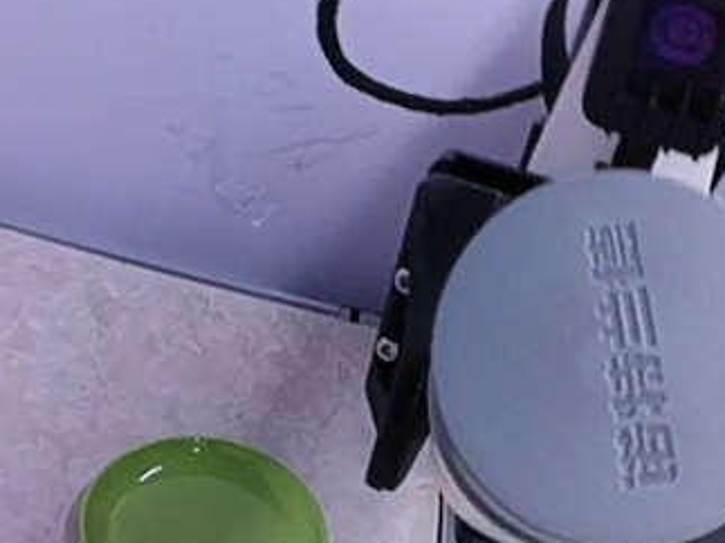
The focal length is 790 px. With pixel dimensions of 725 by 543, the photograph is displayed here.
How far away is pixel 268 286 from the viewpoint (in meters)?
0.800

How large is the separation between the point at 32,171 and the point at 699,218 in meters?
0.770

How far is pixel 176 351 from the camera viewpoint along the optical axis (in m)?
0.617

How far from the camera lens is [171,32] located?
0.674 metres

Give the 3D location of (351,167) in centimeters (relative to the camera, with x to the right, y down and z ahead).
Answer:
(-1.0, -9.6, 72.5)

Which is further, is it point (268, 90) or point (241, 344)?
point (268, 90)

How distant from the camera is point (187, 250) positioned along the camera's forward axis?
0.788 m

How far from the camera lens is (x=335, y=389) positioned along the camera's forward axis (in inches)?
24.49

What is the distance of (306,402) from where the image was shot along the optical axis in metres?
0.602

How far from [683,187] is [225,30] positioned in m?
0.627

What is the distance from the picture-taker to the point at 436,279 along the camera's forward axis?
177 millimetres

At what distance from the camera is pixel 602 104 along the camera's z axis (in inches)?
6.79

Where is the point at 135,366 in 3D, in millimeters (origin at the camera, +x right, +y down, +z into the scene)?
(-174, 74, 591)

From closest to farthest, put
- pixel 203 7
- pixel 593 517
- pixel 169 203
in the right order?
pixel 593 517 → pixel 203 7 → pixel 169 203

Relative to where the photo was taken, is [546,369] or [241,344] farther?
[241,344]

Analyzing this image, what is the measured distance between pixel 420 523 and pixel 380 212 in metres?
0.319

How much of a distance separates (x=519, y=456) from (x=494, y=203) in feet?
0.339

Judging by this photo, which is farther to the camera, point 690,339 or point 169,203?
point 169,203

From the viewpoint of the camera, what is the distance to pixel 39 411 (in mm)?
524

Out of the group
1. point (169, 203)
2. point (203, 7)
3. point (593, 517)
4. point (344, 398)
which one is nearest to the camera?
point (593, 517)

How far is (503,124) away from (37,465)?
474 millimetres

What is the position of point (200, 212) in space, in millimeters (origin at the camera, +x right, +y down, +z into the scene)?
(-158, -57, 764)
